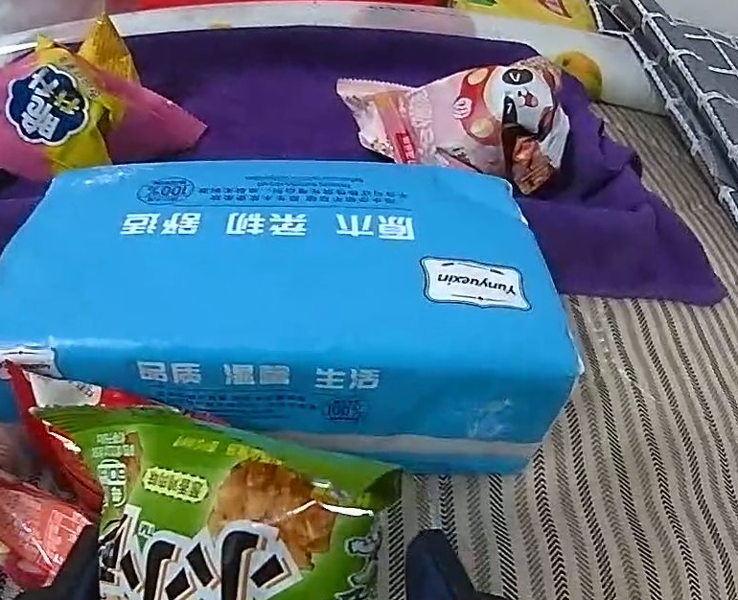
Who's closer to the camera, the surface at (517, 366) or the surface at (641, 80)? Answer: surface at (517, 366)
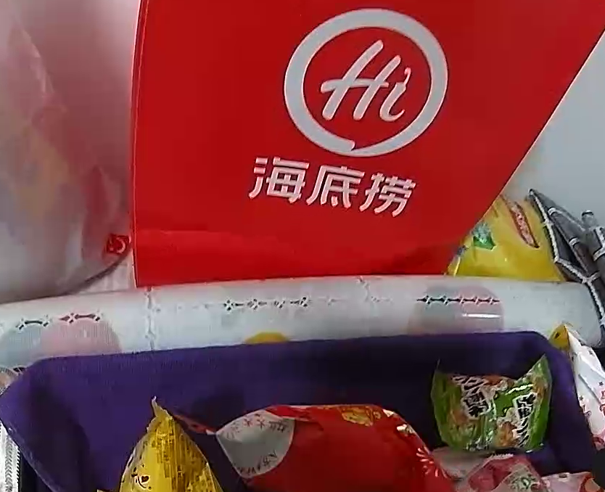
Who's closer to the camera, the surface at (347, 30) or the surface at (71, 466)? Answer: surface at (71, 466)
